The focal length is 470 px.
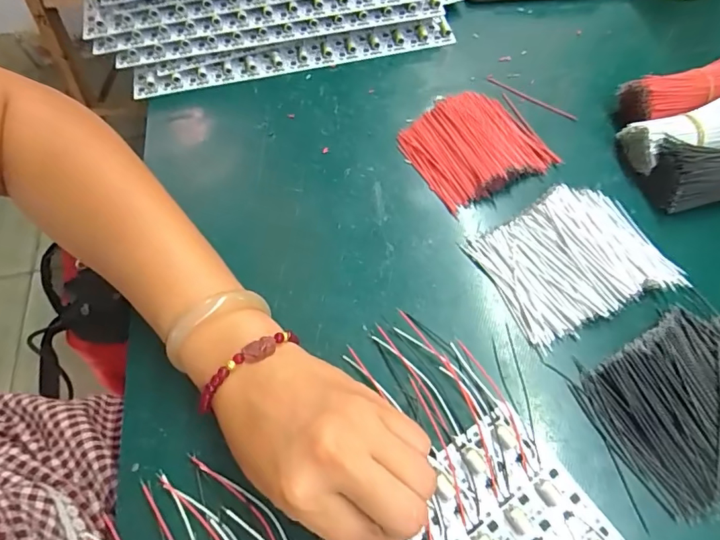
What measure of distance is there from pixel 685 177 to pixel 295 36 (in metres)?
0.33

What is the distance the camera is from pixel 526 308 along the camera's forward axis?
310 millimetres

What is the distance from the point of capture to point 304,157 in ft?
1.24

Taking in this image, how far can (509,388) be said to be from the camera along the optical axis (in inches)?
11.37

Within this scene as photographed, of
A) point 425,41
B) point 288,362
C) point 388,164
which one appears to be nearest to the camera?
point 288,362

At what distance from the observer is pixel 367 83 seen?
418 mm

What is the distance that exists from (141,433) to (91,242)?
0.12 m

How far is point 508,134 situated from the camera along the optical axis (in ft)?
1.20

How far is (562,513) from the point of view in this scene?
0.836 feet

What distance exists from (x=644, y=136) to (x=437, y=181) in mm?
150

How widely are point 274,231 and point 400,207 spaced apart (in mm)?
95

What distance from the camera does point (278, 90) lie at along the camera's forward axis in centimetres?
41.5

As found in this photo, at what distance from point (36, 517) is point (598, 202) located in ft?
1.44

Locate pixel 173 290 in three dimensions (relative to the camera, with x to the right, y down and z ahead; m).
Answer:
(-0.101, 0.011, 0.255)

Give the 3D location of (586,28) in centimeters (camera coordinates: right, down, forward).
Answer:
(20.7, -22.0, 43.1)

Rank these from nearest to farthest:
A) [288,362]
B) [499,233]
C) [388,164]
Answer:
[288,362], [499,233], [388,164]

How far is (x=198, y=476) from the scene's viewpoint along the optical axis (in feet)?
0.88

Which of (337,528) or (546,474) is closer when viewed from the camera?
(337,528)

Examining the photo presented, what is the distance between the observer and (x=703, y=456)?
25.4 centimetres

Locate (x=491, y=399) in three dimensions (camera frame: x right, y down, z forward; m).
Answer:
(0.079, 0.078, 0.285)

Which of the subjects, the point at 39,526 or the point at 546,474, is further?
the point at 39,526

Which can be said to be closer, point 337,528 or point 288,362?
point 337,528

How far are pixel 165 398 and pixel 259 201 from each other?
15.4 cm
